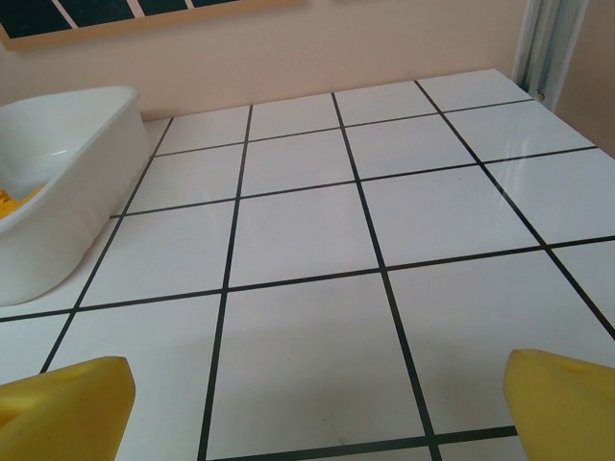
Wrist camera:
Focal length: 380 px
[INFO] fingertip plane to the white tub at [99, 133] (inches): 8.9
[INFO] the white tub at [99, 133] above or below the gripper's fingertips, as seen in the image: above
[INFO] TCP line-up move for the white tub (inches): left 6.4, up 0.5
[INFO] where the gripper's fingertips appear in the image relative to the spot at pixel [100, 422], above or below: above
